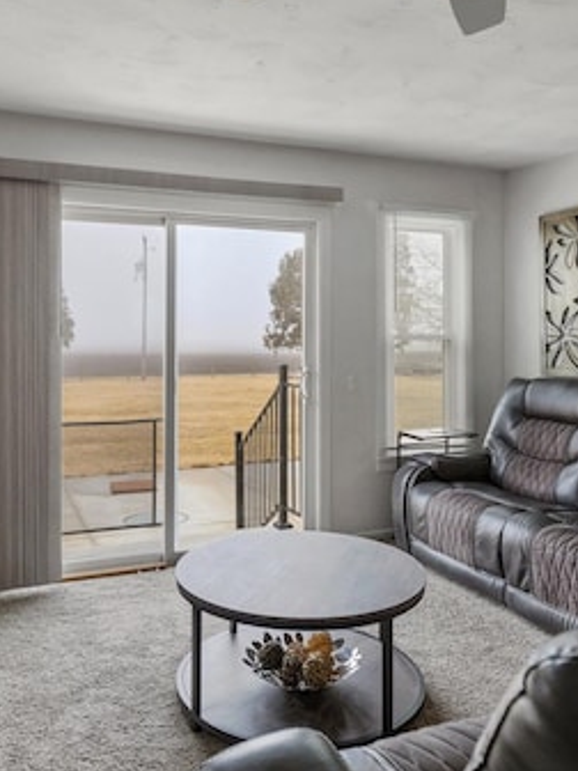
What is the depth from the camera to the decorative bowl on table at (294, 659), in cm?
230.7
